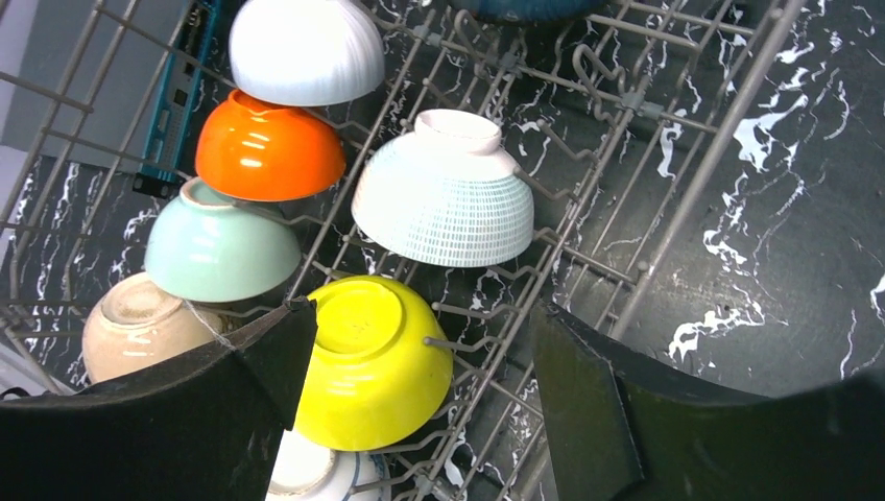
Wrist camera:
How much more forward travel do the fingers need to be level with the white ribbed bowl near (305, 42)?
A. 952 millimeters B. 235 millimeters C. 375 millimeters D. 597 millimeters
B. 235 millimeters

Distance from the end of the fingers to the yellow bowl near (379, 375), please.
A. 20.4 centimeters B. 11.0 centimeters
B. 11.0 centimeters

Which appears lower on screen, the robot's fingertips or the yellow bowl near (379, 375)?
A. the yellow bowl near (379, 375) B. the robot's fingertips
A. the yellow bowl near (379, 375)

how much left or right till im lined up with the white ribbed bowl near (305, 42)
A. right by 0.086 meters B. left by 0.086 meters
B. left by 0.086 meters

